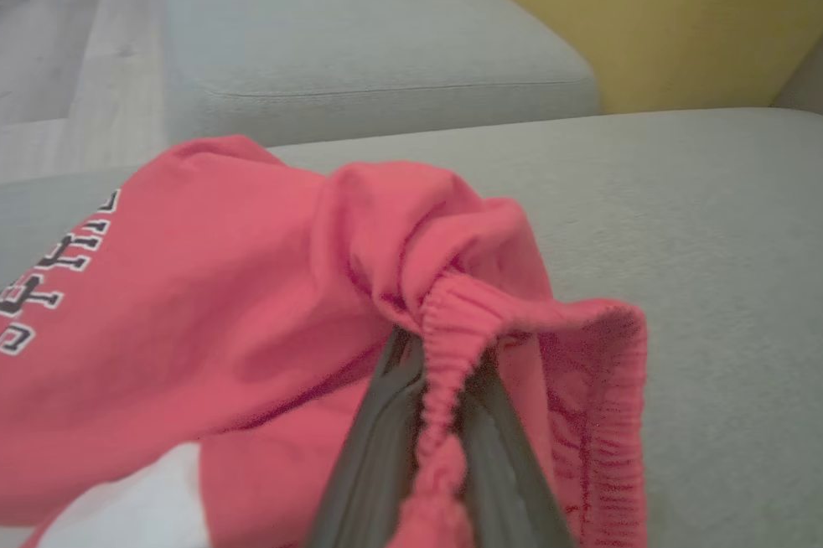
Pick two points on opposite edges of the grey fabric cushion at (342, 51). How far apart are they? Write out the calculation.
Real size ≈ 53.8 cm
Edges: (166, 51), (574, 51)
Size in pixels = 574 - 166 = 408 px
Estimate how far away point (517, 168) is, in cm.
28.9
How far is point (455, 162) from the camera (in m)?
0.287
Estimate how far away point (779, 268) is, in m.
0.253
